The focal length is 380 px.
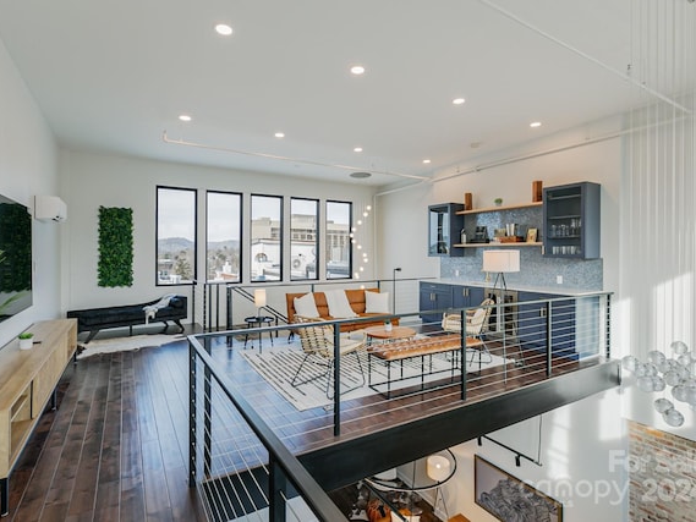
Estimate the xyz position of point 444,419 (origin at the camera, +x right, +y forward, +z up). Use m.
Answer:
(0.88, 3.47, -1.46)

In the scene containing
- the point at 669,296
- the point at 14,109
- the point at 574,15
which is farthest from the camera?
the point at 669,296

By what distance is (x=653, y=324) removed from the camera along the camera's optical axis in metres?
4.60

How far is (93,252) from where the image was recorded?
22.8 feet

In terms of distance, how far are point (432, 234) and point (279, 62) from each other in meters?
4.89

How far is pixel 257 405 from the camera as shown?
12.1ft

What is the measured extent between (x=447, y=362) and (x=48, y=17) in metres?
5.38

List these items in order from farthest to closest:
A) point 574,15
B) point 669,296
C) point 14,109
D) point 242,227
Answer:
point 242,227
point 669,296
point 14,109
point 574,15

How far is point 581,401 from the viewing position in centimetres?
496

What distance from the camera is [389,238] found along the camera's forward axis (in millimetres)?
9615

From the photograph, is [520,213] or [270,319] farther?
[270,319]

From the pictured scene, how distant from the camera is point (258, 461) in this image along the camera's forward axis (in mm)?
2877

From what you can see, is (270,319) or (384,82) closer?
(384,82)

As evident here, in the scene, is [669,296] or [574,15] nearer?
[574,15]

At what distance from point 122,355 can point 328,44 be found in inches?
203

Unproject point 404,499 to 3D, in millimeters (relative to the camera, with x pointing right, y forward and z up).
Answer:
(1049, 7084, -4465)

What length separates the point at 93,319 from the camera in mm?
6204

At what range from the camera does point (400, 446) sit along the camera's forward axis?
3.22m

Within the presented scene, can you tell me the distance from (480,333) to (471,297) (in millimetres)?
1751

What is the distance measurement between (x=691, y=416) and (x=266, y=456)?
4550 millimetres

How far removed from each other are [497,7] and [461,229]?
5.08 m

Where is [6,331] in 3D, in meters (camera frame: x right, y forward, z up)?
(-3.20, 3.50, -0.66)

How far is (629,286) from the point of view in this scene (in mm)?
4828
